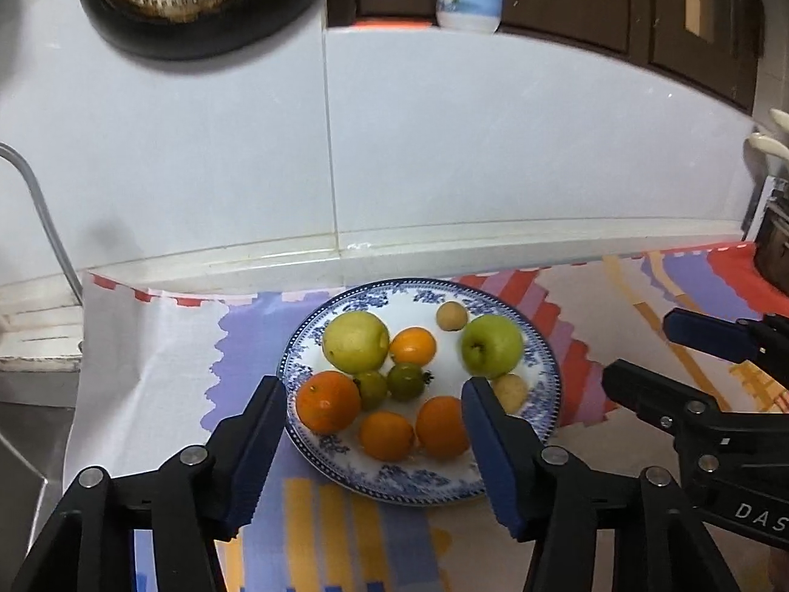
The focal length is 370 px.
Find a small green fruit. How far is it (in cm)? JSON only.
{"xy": [407, 381], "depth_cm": 24.8}
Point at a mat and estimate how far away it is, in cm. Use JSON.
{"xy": [348, 575], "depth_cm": 16.1}
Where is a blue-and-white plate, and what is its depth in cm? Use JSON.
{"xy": [551, 393], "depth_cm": 24.3}
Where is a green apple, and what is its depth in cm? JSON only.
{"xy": [491, 342], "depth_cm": 25.0}
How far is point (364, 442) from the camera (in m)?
0.21
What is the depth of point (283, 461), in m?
0.22
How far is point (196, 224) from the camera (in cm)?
31.1
